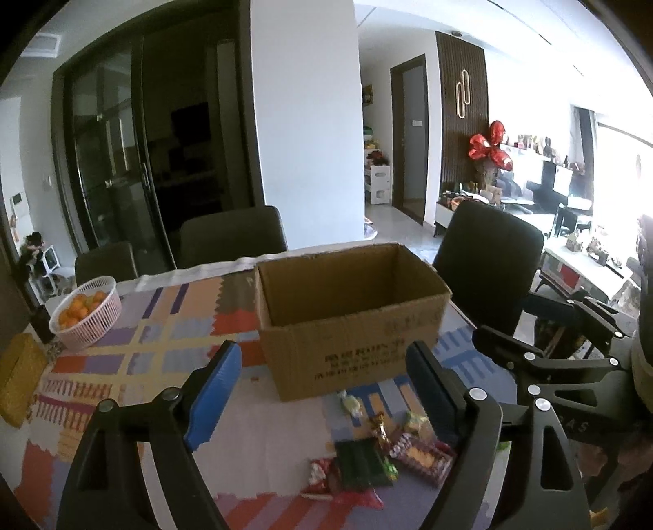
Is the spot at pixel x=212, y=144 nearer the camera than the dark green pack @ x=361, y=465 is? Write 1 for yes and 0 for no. 0
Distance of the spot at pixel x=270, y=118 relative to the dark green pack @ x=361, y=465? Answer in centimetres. Around 144.3 cm.
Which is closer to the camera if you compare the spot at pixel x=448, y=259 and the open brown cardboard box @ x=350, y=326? The open brown cardboard box @ x=350, y=326.
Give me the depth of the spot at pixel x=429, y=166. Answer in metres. Around 2.397 m.
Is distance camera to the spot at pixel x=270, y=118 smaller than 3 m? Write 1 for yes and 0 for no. 1
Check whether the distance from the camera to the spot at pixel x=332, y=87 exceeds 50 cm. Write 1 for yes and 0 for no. 1
